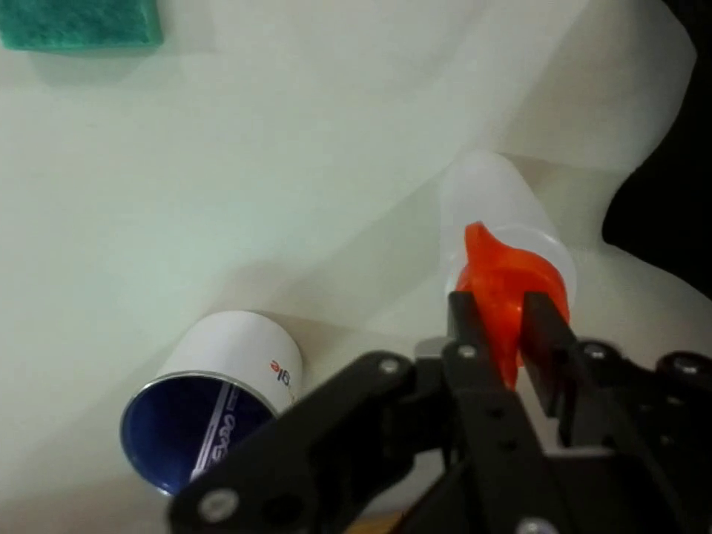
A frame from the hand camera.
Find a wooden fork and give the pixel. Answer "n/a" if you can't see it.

n/a

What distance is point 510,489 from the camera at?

Roughly 7.5 cm.

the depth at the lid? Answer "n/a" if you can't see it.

Roughly 17.2 cm.

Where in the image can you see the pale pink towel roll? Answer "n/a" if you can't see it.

n/a

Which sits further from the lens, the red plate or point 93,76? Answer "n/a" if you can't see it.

n/a

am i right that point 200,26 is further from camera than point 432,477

No.

